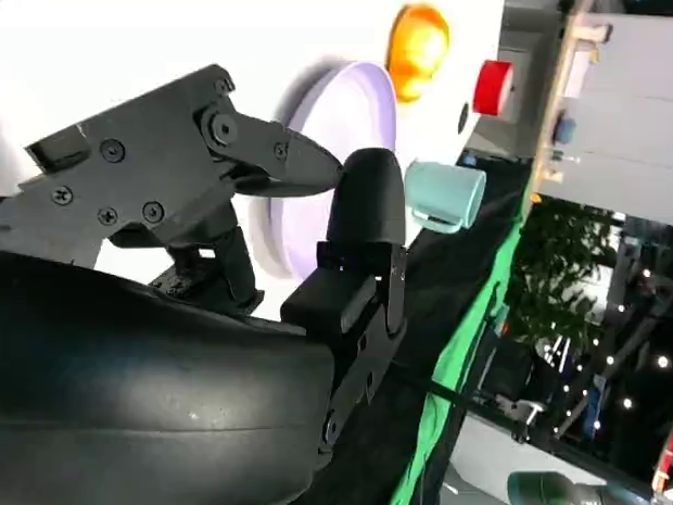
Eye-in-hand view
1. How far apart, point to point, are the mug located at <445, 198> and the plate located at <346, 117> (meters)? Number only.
0.2
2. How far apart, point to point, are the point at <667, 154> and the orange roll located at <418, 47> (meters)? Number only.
2.2
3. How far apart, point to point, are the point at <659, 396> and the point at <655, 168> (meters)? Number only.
3.7
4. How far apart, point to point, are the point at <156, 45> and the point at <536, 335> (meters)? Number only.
4.3
